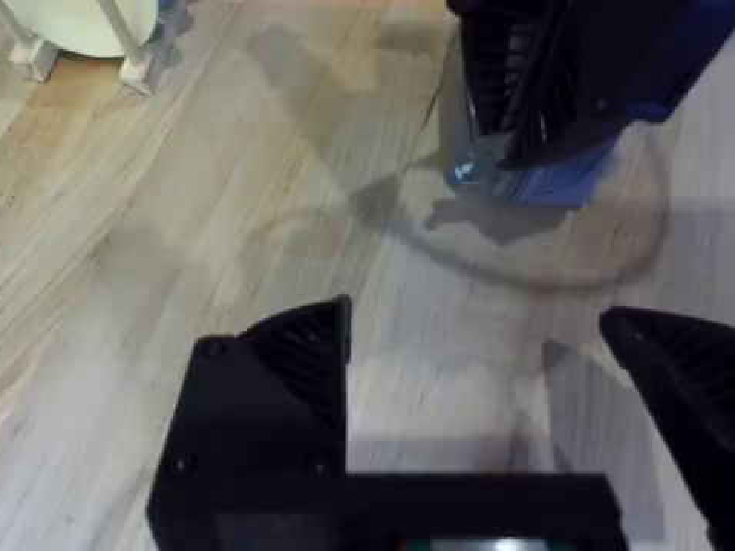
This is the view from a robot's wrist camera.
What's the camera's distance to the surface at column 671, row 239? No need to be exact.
29 cm
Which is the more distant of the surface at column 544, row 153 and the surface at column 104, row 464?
The surface at column 104, row 464
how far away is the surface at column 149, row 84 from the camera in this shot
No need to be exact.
32 cm
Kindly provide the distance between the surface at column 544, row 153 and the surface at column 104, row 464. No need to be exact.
23 cm
